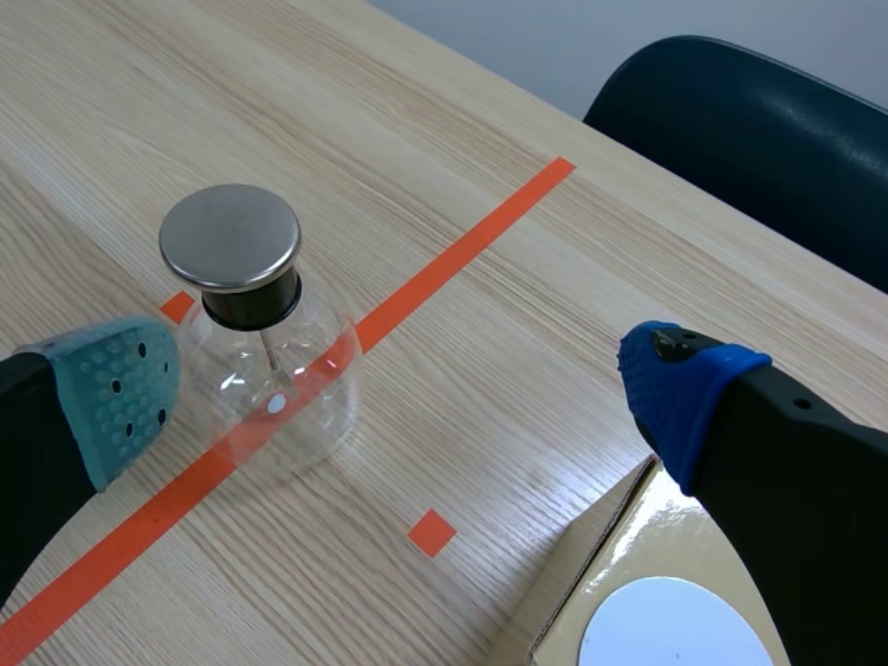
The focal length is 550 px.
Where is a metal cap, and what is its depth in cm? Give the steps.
Position in the image: (229, 239)
Endpoints: (160, 239), (300, 239)
Apparent size = 300 - 160 = 140 px
Real size ≈ 4.9 cm
Distance from the camera = focal length * real size / apparent size = 550 * 4.9 / 140 = 19.2 cm
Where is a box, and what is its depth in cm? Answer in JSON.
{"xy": [645, 530], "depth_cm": 20.6}
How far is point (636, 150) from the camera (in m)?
0.538
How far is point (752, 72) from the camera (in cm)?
50.1
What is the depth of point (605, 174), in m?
0.485
